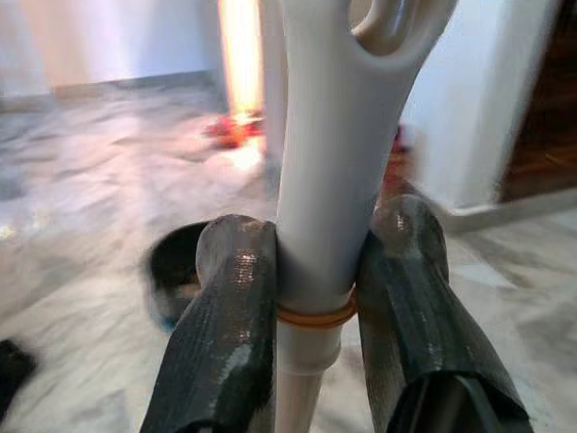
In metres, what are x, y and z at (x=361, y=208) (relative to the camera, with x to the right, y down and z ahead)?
(0.015, -0.002, 0.086)

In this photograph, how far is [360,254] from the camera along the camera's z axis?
9.3 centimetres

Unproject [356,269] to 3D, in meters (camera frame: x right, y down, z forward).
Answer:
(0.015, 0.012, 0.095)

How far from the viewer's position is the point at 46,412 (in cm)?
93.8

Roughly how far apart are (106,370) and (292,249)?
110.0cm

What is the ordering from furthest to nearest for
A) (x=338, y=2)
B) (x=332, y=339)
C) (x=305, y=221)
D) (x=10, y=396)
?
(x=10, y=396), (x=332, y=339), (x=305, y=221), (x=338, y=2)

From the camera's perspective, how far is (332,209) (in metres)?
0.083

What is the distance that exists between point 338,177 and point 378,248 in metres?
0.018

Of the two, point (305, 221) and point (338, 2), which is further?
point (305, 221)

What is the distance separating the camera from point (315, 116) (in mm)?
72

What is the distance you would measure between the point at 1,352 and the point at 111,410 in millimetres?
292

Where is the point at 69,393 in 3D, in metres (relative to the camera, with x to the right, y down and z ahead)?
(-0.513, 0.414, 0.973)

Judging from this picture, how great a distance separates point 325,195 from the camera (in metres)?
0.081

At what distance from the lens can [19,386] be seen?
98.5 cm

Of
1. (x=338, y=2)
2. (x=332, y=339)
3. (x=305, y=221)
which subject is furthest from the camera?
(x=332, y=339)

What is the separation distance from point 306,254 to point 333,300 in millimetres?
15

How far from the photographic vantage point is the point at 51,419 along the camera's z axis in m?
0.925

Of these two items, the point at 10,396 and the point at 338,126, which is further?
the point at 10,396

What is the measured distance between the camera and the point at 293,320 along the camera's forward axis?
0.093 meters

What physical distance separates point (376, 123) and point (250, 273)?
0.034 metres

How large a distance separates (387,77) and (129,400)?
106.3cm

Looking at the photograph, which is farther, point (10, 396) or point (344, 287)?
point (10, 396)

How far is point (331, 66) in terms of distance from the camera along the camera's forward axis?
65 mm
